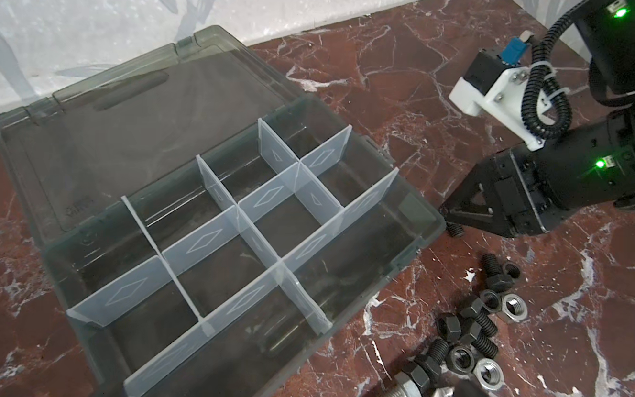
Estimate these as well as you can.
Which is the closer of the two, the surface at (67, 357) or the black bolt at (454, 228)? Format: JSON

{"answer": "surface at (67, 357)"}

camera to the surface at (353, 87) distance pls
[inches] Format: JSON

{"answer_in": 17.9}

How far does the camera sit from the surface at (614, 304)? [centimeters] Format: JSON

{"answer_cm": 34.6}

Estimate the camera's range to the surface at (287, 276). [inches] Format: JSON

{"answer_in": 10.1}

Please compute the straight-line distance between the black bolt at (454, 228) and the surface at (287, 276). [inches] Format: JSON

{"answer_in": 7.9}

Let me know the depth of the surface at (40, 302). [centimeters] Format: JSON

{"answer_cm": 26.5}

